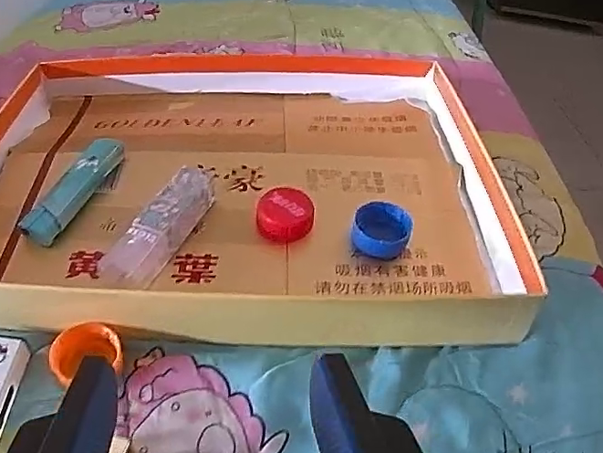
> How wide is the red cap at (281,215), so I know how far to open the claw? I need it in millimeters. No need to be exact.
Best guess: 30 mm.
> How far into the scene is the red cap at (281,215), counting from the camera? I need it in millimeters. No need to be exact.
It's 280 mm away.
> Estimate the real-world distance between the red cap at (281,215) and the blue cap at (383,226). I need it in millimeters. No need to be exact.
Roughly 54 mm in a straight line.
